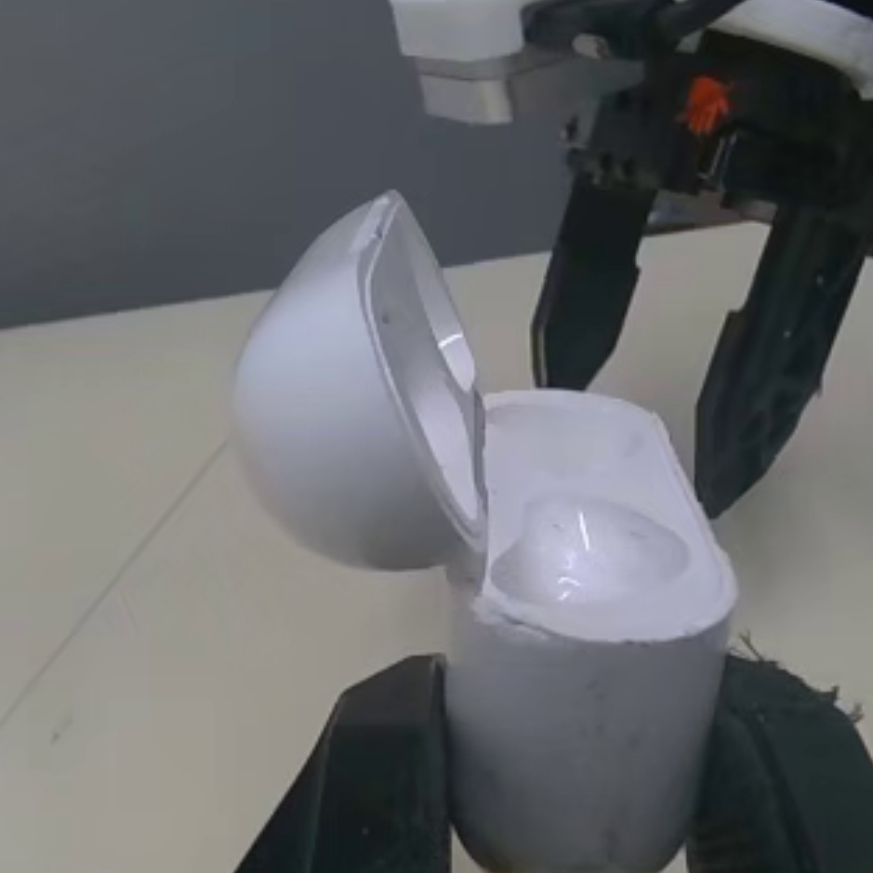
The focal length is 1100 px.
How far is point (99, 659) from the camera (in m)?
0.346
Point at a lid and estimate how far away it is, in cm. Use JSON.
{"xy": [352, 397], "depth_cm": 7.4}
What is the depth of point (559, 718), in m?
0.076
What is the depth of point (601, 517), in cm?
8.4
